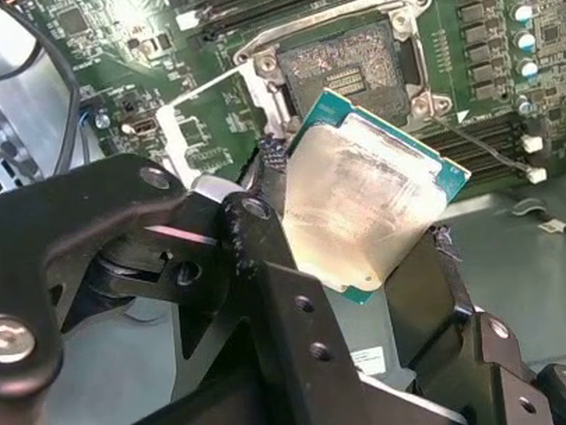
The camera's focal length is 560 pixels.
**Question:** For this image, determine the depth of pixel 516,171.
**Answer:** 310 mm.

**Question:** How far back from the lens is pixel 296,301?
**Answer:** 85 mm from the camera.

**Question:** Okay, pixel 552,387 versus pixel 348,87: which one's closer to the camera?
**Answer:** Pixel 552,387 is closer.

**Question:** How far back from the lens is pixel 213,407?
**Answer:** Pixel 213,407 sits about 69 mm away.

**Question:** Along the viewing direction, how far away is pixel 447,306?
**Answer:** It's 123 mm away.

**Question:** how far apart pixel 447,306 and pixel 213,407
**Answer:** Straight line: 71 mm.

